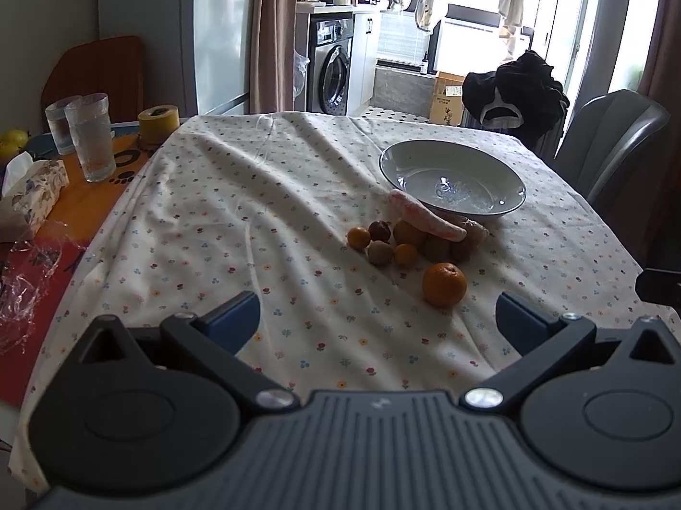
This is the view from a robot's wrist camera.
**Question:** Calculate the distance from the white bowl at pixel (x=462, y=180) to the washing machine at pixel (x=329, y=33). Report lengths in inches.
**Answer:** I'd say 63 in.

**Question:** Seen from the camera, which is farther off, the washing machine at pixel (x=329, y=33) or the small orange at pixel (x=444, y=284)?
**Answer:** The washing machine is further.

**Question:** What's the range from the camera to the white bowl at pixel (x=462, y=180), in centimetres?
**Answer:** Approximately 51 cm.

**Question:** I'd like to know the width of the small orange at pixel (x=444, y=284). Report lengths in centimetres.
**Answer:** 4 cm wide.

